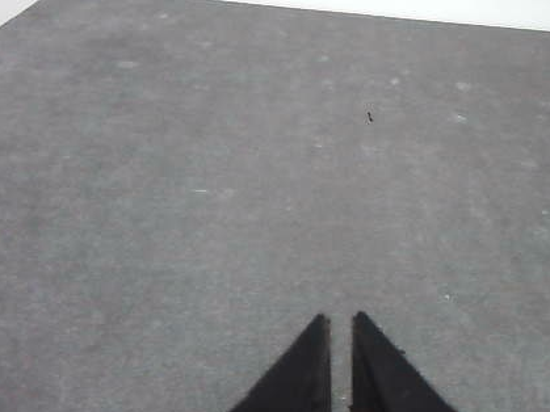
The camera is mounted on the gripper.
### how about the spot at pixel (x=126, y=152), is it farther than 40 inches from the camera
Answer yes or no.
No.

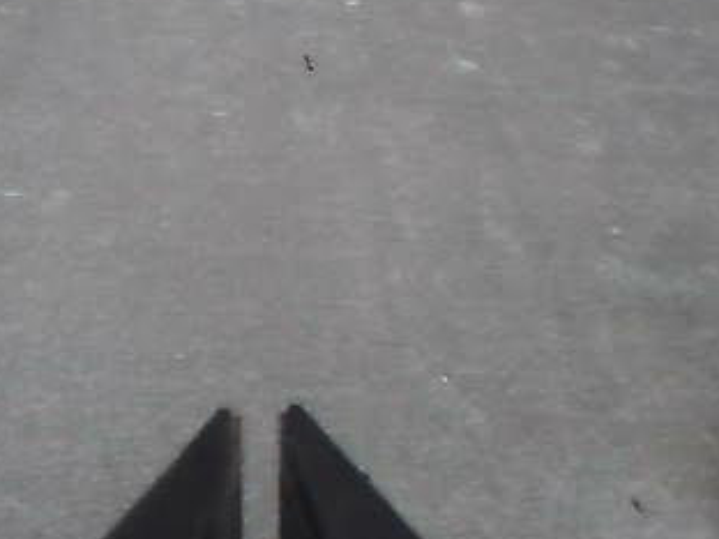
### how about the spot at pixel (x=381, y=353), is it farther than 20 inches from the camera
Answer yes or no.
No.

